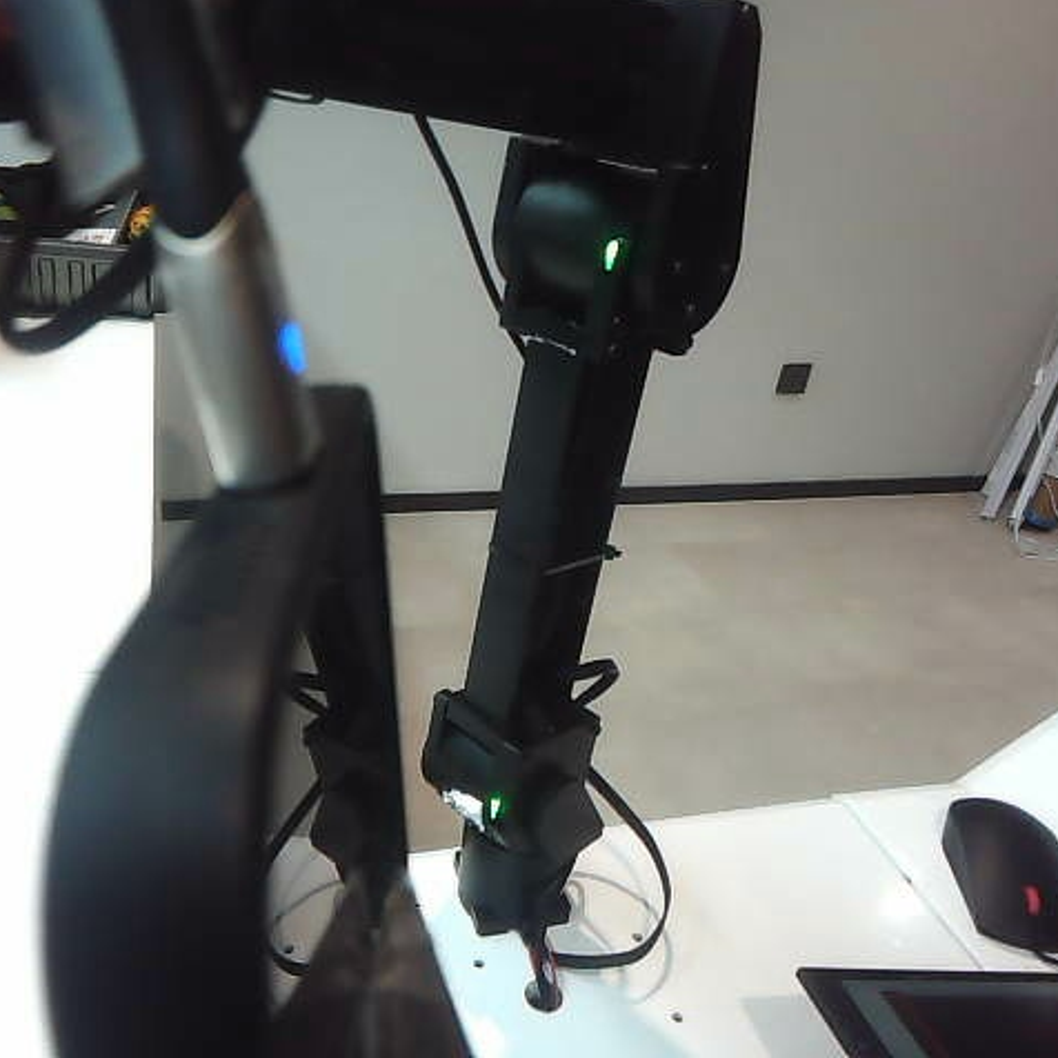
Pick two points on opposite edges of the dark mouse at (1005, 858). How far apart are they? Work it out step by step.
Actual span: about 10.0 cm
Endpoints: (980, 798), (1044, 950)
Span in pixels = sqrt((1044 - 980)^2 + (950 - 798)^2) = 165 px
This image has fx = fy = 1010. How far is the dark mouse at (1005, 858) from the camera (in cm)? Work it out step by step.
Depth = focal length * actual span / span in pixels = 1010 * 10.0 / 165 = 61.2 cm
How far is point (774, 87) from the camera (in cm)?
219.3
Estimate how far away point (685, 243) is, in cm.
34.5
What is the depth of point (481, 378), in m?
2.490
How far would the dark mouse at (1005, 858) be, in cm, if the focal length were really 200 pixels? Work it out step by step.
Depth = focal length * actual span / span in pixels = 200 * 10.0 / 165 = 12.1 cm
